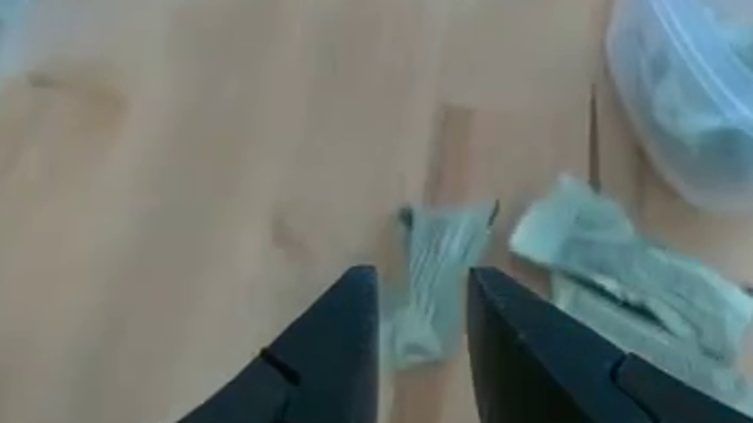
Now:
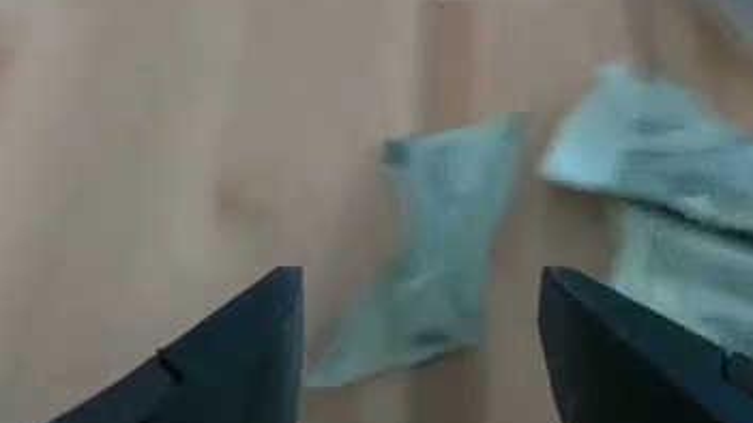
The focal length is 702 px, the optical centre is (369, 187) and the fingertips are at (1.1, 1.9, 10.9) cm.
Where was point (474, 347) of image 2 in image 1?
[443, 362]
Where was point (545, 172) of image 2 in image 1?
[511, 246]
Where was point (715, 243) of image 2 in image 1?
[618, 312]
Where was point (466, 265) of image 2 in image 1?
[445, 303]
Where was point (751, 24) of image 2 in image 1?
[667, 160]
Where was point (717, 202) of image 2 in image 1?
[624, 283]
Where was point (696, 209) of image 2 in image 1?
[609, 286]
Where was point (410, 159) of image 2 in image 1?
[415, 223]
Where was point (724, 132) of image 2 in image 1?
[636, 234]
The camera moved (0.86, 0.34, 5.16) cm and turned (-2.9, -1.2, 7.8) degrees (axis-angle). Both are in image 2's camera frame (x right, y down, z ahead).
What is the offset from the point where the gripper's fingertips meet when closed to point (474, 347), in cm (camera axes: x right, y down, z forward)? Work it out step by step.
Match in image 1: (443, 362)
Lens distortion: small
Corrected for the turn = (443, 362) rotated by (2.9, 1.2, -7.8) degrees = (477, 313)
Shift in y = 313 - 347 = -34 px
Pixels from centre = 313 - 187 = 126 px
Depth = (focal length * move down - pixels from centre * move ahead) / shift = (702 * 0.34 - 126 * 5.16) / (-34) = (238.68 - 650.16) / (-34) = -411.48 / (-34) = 12.1 cm
Right of the camera = (x - centre x) * depth / focal length = (474 - 369) * 12.1 / 702 = 1.8 cm
Down from the camera = (y - centre y) * depth / focal length = (347 - 187) * 12.1 / 702 = 2.8 cm
Offset = (right, down, depth) - fingertips = (1.8, 2.8, 12.1) - (1.1, 1.9, 10.9) = (0.7, 0.9, 1.2) cm
Would closing now pinch that exact spot? maybe
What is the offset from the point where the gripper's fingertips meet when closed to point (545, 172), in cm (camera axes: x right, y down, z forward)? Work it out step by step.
Match in image 1: (511, 246)
Lens distortion: small
Corrected for the turn = (511, 246) rotated by (2.9, 1.2, -7.8) degrees = (530, 190)
Shift in y = 190 - 172 = 18 px
Pixels from centre = 190 - 187 = 3 px
Depth = (focal length * move down - pixels from centre * move ahead) / shift = (702 * 0.34 - 3 * 5.16) / 18 = (238.68 - 15.48) / 18 = 223.2 / 18 = 12.4 cm
Right of the camera = (x - centre x) * depth / focal length = (545 - 369) * 12.4 / 702 = 3.1 cm
Down from the camera = (y - centre y) * depth / focal length = (172 - 187) * 12.4 / 702 = -0.3 cm
Offset = (right, down, depth) - fingertips = (3.1, -0.3, 12.4) - (1.1, 1.9, 10.9) = (2.0, -2.2, 1.5) cm
Would closing now pinch that exact spot? no
